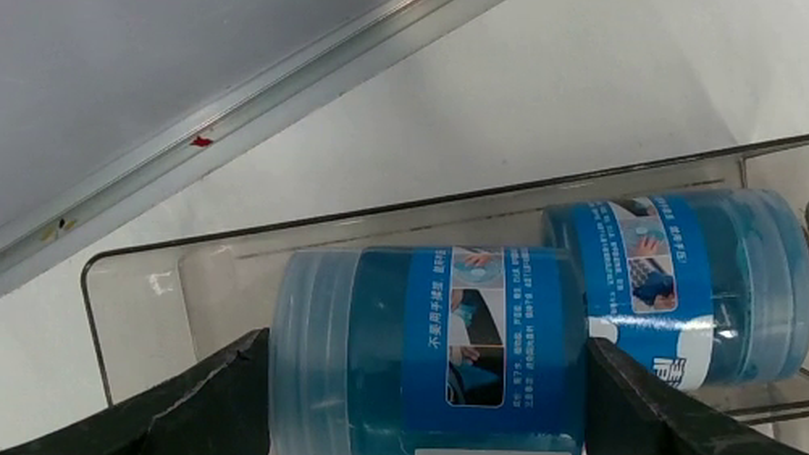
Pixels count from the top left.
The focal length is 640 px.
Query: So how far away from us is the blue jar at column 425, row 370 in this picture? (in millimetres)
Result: 132
